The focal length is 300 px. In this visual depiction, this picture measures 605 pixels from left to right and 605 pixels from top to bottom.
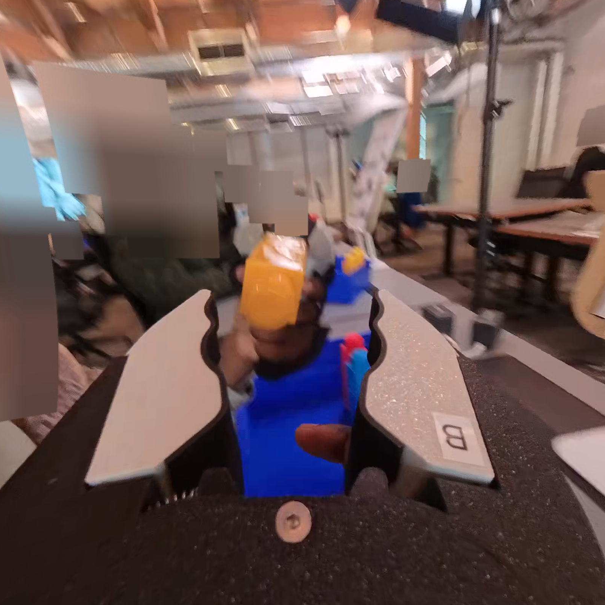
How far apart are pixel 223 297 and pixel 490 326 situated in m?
0.844

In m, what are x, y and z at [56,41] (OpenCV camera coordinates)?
(-3.049, -3.206, 3.846)

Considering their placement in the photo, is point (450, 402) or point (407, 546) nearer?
point (407, 546)

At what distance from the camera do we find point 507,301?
2.553m

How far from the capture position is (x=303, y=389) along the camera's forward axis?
0.521m

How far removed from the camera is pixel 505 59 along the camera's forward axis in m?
4.492

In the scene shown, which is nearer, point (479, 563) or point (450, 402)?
point (479, 563)

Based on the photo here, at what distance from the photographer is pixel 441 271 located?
3562 millimetres

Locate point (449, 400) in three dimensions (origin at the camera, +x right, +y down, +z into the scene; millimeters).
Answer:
(37, 25, 76)

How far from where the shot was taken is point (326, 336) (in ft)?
0.978

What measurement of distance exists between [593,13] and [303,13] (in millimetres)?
3745

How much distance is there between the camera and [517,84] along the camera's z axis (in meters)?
4.922

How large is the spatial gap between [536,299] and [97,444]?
10.036 ft

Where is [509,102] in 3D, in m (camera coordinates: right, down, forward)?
(0.448, -0.429, 0.682)

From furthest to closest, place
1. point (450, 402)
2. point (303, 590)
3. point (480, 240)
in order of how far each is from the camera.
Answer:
point (480, 240), point (450, 402), point (303, 590)

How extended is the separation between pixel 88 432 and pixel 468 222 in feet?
9.403

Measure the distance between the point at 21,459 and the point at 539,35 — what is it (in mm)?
7073

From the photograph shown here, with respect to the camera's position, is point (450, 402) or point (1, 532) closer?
point (1, 532)

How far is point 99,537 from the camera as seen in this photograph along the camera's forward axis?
0.161 ft

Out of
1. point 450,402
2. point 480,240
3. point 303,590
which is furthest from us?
point 480,240

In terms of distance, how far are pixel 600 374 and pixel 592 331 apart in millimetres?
1685

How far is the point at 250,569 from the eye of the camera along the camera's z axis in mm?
43

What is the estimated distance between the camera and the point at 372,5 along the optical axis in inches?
171.62
